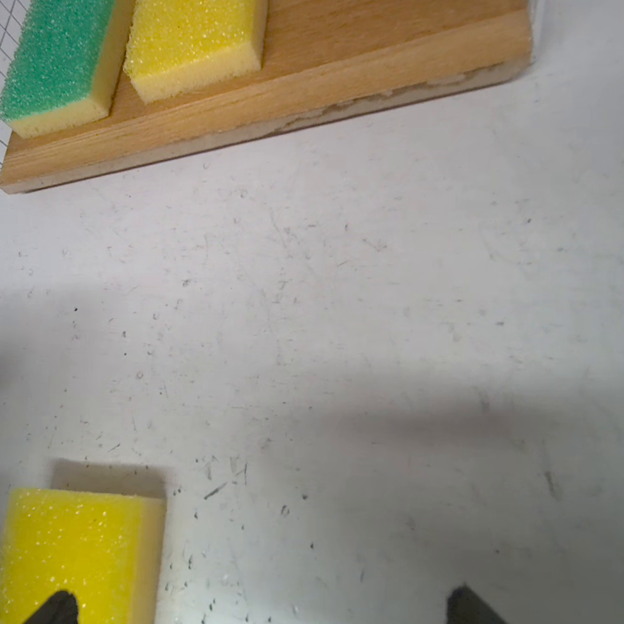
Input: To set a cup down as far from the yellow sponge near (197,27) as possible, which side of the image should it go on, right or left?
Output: right
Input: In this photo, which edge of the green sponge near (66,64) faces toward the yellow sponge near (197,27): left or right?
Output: right
